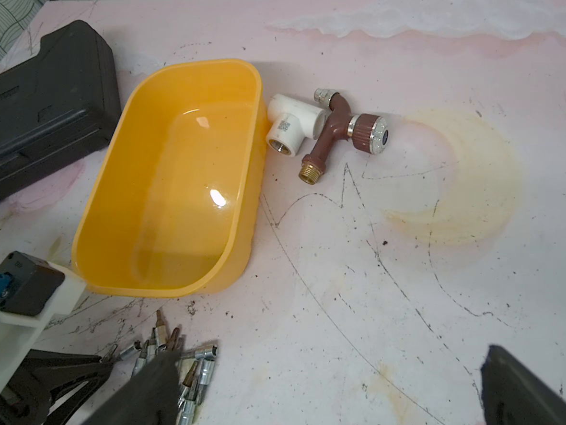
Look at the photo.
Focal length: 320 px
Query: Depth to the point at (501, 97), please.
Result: 31.9 centimetres
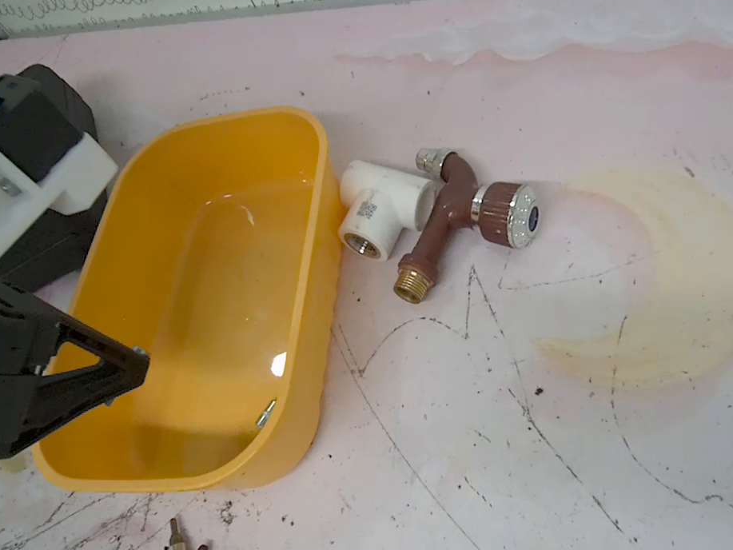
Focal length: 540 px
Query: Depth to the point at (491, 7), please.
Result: 47.6 centimetres
